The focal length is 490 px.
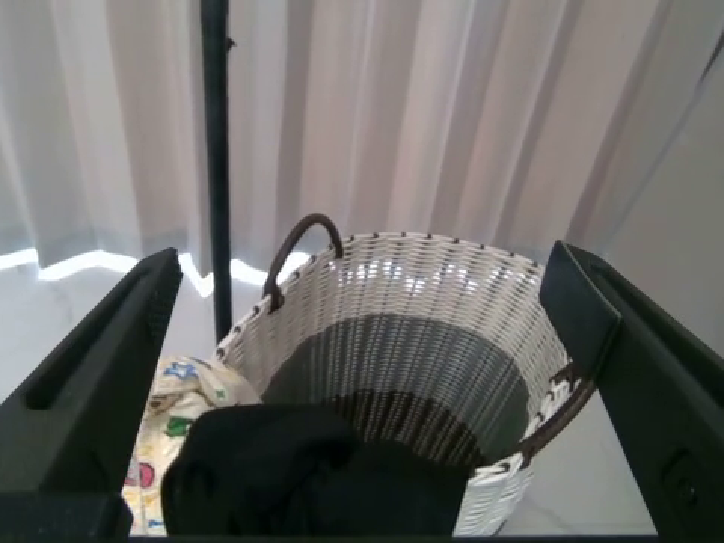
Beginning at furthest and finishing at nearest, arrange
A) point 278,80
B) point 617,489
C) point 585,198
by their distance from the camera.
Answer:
point 585,198
point 278,80
point 617,489

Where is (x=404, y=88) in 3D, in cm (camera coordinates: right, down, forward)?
(10.1, -43.8, 116.8)

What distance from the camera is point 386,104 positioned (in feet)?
3.892

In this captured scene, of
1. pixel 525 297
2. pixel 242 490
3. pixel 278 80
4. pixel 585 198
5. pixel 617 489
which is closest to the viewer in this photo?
pixel 242 490

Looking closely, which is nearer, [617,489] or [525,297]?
[525,297]

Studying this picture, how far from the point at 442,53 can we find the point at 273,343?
0.864 m

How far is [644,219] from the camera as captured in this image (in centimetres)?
119.9

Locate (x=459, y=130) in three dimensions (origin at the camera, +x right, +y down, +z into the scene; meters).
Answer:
(0.235, -0.344, 1.203)

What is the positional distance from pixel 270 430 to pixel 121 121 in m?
1.010

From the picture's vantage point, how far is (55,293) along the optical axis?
1.130 metres

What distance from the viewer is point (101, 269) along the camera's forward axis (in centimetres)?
123.6

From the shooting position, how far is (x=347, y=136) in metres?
1.227

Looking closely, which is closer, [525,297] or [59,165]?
[525,297]

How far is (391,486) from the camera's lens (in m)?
0.380

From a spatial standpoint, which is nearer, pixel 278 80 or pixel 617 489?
pixel 617 489

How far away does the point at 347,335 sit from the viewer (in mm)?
725

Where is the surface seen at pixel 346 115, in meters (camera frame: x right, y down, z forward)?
(-0.040, -0.384, 1.193)

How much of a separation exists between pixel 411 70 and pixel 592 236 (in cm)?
69.0

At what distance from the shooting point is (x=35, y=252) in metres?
1.233

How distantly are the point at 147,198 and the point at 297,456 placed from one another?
106.5 centimetres

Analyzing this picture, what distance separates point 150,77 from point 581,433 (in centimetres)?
122.9

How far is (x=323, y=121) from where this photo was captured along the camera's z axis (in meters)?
1.197

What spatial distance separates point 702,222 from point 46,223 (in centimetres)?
154.7
